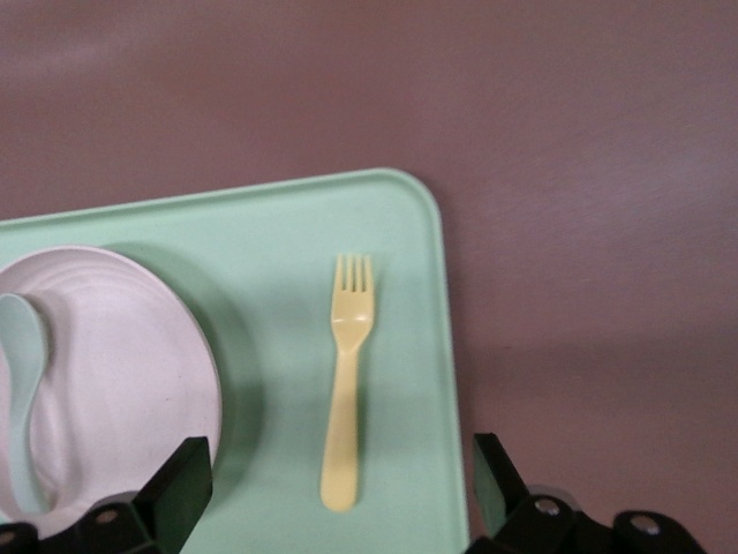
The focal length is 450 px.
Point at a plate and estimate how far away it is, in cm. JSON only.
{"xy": [129, 387], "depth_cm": 29.3}
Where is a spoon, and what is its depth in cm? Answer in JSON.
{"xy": [24, 341], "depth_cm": 28.6}
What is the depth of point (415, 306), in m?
0.259
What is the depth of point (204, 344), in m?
0.278
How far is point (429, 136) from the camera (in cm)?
25.7
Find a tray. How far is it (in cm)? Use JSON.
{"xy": [247, 254], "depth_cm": 27.7}
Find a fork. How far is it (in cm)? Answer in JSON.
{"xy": [352, 306], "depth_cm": 26.4}
